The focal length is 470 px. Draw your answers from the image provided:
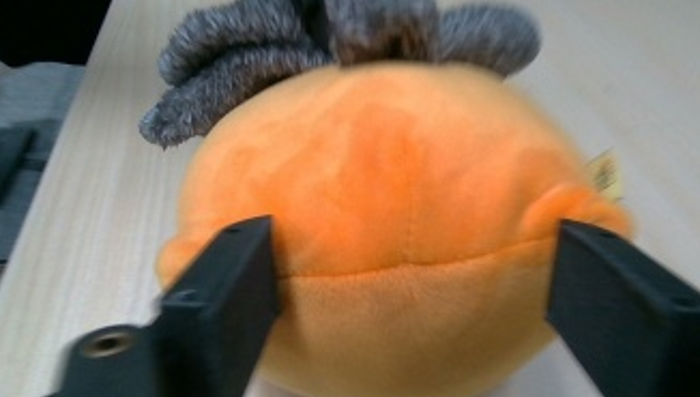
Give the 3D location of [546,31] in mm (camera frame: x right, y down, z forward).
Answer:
(157, -134, 371)

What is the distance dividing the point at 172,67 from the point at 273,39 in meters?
0.04

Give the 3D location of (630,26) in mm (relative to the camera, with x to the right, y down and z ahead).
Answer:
(232, -142, 380)

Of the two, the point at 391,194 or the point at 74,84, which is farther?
the point at 74,84

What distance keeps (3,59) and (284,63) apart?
144.8 centimetres

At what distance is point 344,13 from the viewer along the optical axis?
13.5 cm

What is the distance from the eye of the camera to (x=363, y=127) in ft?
0.33

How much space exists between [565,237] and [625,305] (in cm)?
2.0

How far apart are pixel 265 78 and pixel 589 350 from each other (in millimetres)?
126

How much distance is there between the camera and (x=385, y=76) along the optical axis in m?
0.12

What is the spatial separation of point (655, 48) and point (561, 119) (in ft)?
0.47

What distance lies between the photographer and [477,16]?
0.15 m

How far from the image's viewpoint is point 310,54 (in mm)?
157

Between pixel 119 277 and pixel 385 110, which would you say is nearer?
pixel 385 110

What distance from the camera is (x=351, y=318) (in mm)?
93

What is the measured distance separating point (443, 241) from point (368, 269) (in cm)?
1.8

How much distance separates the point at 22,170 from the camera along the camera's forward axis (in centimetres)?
120.4

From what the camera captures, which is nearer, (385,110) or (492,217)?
(492,217)

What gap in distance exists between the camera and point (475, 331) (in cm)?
9.5

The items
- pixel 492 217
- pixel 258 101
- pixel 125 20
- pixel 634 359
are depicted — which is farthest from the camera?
pixel 125 20

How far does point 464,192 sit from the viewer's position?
9.2 cm

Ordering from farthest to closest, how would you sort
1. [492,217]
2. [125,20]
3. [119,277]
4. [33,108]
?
[33,108]
[125,20]
[119,277]
[492,217]

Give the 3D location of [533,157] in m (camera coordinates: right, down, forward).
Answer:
(0.038, -0.008, 0.095)
